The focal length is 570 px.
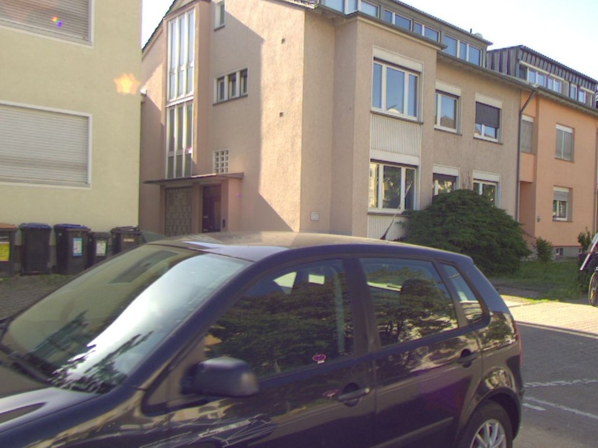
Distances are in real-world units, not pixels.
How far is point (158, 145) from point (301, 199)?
382 inches

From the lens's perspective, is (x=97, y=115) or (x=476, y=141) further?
(x=476, y=141)

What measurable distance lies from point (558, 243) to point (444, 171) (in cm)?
1003

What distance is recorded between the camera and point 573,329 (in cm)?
883

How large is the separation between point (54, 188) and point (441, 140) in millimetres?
14614

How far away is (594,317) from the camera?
9.92m

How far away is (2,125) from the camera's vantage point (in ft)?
39.2

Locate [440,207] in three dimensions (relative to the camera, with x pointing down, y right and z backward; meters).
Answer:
(-0.51, 4.68, -19.08)

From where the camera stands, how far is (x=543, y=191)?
89.8 ft

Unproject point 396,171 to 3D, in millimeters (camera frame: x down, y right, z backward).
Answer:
(-1861, 3566, -21022)

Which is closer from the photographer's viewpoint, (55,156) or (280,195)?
(55,156)

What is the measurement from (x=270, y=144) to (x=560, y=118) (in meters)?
17.1

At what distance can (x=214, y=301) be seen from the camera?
11.7 ft

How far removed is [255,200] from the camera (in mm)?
19137

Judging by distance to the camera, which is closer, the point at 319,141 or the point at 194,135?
the point at 319,141

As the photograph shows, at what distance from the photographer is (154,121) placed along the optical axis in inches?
974

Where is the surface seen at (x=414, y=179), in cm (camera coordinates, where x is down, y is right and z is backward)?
(-150, 405, -2017)

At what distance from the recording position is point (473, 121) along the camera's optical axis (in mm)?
23456

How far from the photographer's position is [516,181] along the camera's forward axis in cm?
2588

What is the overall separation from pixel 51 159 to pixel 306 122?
7670 mm

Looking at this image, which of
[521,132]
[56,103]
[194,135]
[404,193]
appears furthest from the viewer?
[521,132]

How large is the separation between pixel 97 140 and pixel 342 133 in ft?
25.2

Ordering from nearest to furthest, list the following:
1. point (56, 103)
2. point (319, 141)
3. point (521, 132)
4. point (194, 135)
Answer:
point (56, 103)
point (319, 141)
point (194, 135)
point (521, 132)
